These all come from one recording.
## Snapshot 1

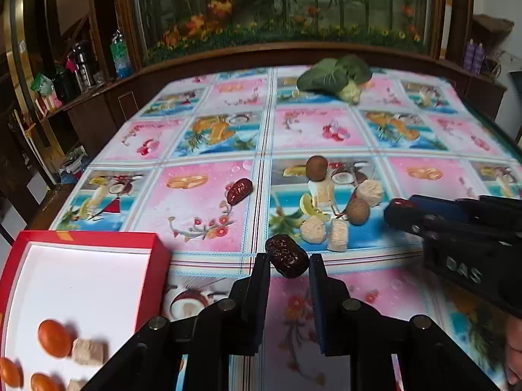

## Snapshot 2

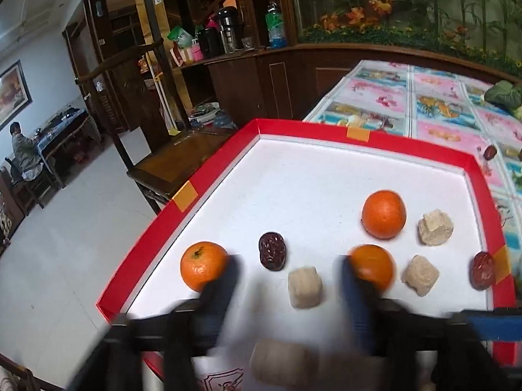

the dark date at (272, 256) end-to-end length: 27 mm
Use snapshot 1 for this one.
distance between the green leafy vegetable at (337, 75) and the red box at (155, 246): 391 mm
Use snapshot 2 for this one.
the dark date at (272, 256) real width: 19 mm
